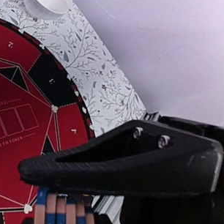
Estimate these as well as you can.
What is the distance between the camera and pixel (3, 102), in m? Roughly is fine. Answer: 0.40 metres.
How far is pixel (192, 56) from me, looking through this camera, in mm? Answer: 739 millimetres.
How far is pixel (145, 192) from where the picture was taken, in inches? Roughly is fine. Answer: 4 inches.
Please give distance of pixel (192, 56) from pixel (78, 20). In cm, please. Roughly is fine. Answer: 37 centimetres.
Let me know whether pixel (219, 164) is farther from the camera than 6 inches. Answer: No.
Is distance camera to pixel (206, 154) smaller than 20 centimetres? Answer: Yes.
